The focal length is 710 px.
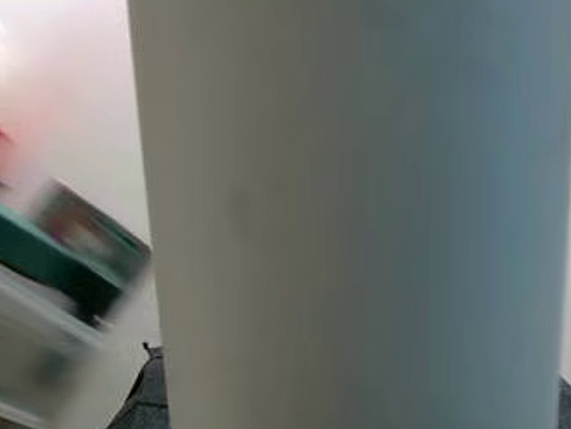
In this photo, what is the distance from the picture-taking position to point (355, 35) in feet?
0.167

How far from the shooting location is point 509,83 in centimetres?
5.4

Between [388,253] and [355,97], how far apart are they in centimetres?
1.2

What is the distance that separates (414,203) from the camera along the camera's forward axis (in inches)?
2.07

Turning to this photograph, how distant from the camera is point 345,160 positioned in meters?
0.052

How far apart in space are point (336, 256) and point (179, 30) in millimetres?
21

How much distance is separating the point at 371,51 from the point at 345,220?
0.012 metres

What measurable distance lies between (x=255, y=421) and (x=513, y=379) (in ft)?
0.070

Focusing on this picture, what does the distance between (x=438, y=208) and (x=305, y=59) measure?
15 millimetres

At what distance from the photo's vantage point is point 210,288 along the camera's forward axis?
0.057 metres

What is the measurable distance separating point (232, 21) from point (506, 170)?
2.4cm

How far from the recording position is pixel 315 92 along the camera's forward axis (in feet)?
0.170

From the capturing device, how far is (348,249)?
5.3 cm

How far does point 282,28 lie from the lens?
0.052 metres

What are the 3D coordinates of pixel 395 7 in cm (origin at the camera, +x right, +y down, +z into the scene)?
(0.8, -1.5, 5.1)

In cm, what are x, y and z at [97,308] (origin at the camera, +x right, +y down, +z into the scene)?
(-24.6, 12.4, 90.9)

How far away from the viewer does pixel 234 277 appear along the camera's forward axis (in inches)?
2.18

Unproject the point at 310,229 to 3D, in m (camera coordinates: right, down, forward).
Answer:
(0.002, 0.001, 0.053)
